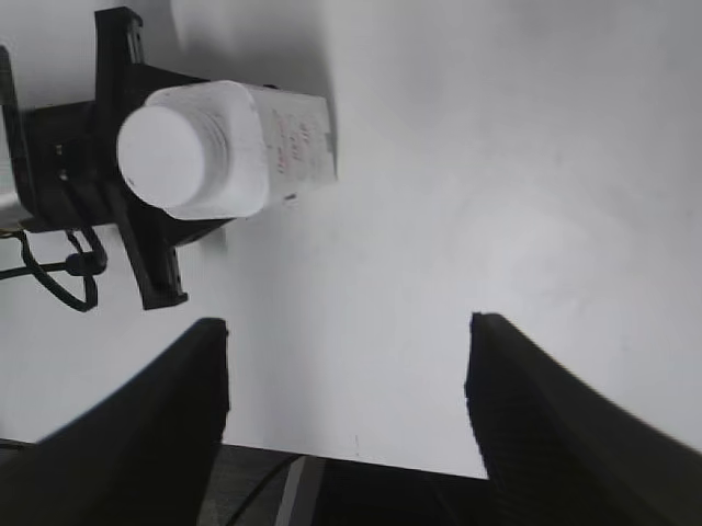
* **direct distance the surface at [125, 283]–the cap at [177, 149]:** 22.0 centimetres
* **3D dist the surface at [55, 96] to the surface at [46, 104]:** 1.0 centimetres
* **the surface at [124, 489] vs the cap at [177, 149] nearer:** The surface at [124, 489]
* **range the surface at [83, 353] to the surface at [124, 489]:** 40.4 centimetres
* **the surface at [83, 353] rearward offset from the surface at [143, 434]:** 34.9 centimetres
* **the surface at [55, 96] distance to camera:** 36.8 centimetres
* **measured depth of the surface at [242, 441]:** 39.8 centimetres
